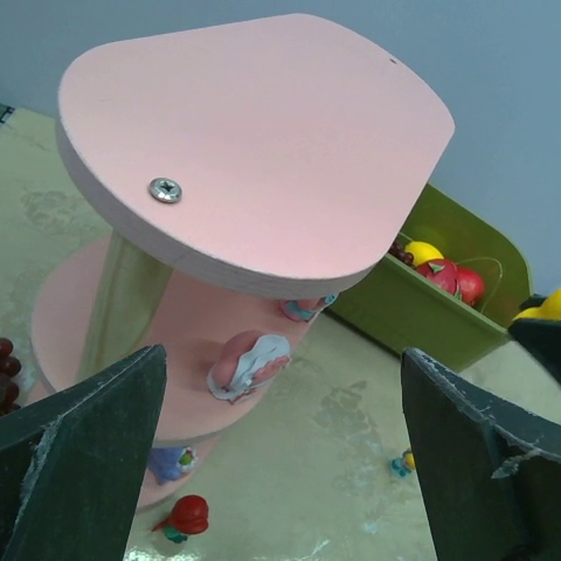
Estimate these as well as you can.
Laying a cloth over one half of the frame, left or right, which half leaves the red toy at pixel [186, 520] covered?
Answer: left
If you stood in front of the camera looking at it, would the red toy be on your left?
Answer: no
